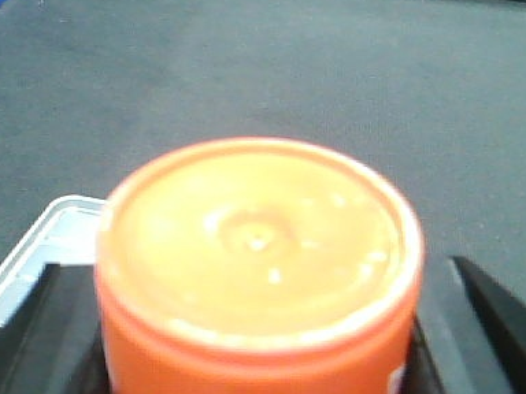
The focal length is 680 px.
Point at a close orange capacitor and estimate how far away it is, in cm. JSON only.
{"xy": [259, 282], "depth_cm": 8.4}
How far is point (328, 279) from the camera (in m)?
0.085
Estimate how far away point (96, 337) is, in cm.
11.4
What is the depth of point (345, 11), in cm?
99.5
